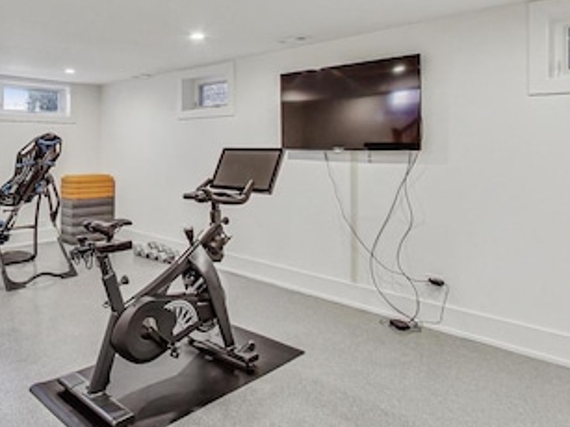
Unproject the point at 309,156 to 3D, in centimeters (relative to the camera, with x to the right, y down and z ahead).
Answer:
(18, -58, 453)

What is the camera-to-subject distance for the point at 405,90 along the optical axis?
3822mm

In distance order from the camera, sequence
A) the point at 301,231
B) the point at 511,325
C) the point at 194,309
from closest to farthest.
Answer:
the point at 194,309
the point at 511,325
the point at 301,231

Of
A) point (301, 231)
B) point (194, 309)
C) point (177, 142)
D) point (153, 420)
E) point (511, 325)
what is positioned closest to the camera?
point (153, 420)

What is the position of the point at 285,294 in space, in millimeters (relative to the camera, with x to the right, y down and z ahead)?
(-71, 741, 4627)

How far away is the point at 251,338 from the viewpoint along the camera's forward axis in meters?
3.53

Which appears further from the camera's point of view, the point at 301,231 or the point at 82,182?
the point at 82,182

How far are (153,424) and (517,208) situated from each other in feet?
9.18

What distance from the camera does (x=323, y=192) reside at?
14.7 feet

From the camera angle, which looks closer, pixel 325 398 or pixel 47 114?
pixel 325 398

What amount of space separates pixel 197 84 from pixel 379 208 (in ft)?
8.91

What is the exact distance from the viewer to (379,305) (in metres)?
4.27

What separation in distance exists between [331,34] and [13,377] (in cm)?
358

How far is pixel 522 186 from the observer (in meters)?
3.60

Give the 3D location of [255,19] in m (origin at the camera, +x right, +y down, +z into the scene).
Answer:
(-0.24, -1.49, 3.33)

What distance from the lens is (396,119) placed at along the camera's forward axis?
3.88 metres

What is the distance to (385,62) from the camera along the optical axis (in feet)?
12.7

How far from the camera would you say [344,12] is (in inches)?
131

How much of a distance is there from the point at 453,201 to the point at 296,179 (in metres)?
1.41

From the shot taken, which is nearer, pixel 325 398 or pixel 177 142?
pixel 325 398

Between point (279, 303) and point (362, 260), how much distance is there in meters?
0.83

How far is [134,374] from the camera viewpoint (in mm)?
2908

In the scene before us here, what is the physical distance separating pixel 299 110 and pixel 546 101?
6.04 ft
